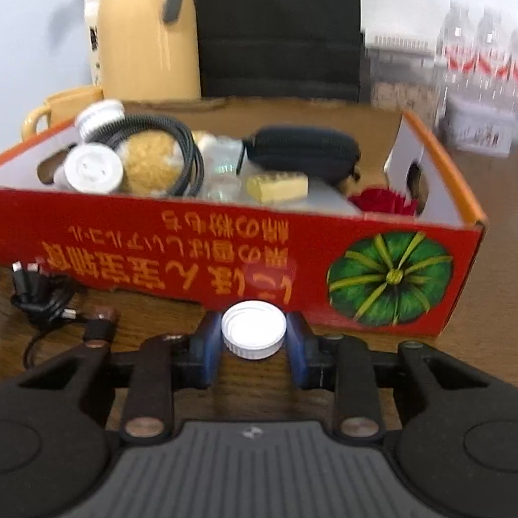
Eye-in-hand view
> Set the gripper width for the black pouch: how wide is it, in mm? Answer in JSON.
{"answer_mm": 29}
> How long is the black pouch, as best you can tell, in mm? Answer in JSON.
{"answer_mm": 68}
> Tell me how far into the scene the red cardboard box sits, measured from the camera. (Unit: mm) Answer in JSON.
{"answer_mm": 169}
> Can you estimate how far the red cardboard box at (204, 243) is from the black pouch at (302, 149), in mm? Answer in JSON.
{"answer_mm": 84}
